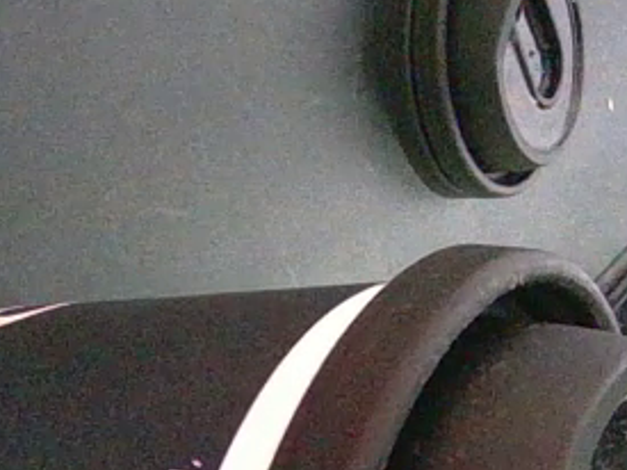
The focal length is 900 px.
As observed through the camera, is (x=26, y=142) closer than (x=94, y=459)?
No

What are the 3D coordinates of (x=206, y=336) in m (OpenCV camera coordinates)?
(-0.012, 0.011, 0.097)

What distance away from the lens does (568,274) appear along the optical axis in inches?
3.95

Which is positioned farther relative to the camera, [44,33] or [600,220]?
[600,220]

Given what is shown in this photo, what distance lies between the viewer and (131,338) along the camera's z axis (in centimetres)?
10.4

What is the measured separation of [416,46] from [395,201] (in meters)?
0.045

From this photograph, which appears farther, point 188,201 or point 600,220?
point 600,220

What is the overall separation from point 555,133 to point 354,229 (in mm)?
78

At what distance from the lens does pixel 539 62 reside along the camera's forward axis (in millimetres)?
282

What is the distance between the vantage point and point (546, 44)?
0.285 meters

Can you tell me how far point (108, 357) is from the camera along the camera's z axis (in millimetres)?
103

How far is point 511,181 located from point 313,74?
0.289 ft

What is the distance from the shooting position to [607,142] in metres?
0.420

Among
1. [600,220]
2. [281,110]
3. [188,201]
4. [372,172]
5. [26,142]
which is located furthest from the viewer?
[600,220]

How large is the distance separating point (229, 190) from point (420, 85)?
3.03 inches

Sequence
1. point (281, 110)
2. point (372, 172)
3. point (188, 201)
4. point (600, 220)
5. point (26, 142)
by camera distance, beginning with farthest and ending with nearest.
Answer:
point (600, 220)
point (372, 172)
point (281, 110)
point (188, 201)
point (26, 142)

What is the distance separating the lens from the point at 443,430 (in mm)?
79

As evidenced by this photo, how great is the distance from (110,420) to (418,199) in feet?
0.672

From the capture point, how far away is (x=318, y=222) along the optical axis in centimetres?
24.6

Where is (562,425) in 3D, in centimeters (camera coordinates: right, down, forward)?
(2.2, 1.7, 7.7)

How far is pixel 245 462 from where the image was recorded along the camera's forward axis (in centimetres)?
7.7

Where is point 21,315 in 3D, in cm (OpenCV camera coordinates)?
(-4.5, 1.3, 13.8)

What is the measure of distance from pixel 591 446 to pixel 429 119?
197 millimetres
